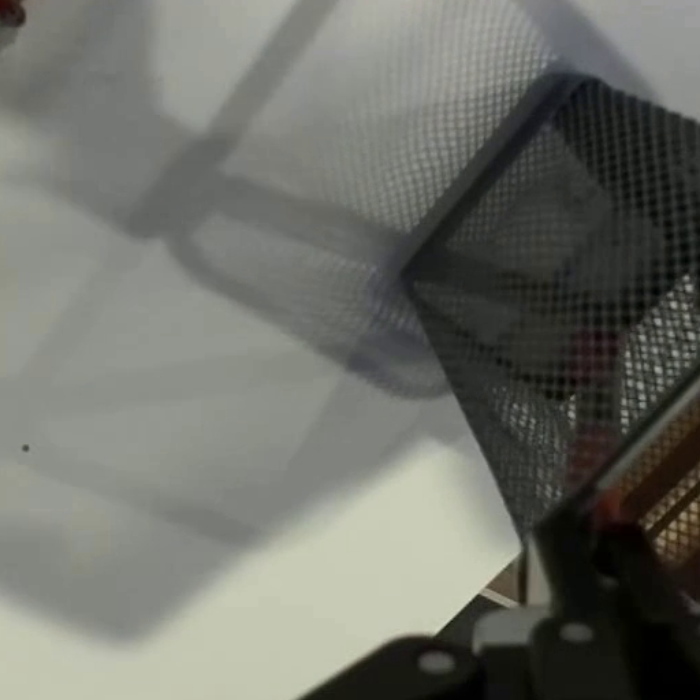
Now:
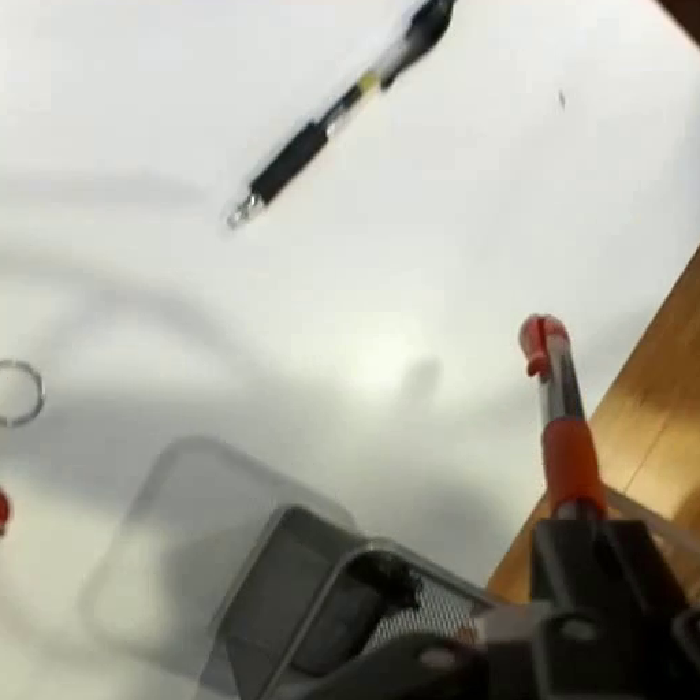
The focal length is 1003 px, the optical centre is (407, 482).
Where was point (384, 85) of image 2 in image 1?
out of view
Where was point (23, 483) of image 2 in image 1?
out of view
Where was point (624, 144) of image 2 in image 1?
out of view
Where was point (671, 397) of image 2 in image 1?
out of view
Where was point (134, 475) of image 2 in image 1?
out of view
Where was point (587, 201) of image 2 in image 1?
out of view
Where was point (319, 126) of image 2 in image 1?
out of view
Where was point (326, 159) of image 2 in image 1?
out of view
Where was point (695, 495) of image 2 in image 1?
out of view
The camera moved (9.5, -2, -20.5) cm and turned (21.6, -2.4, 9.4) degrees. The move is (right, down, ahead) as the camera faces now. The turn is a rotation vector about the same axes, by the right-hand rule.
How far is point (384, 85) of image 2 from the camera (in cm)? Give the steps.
Match in image 1: out of view, so can't triangulate
Depth: about 43.3 cm
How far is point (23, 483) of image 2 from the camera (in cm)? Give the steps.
Match in image 1: out of view, so can't triangulate
Depth: about 41.9 cm
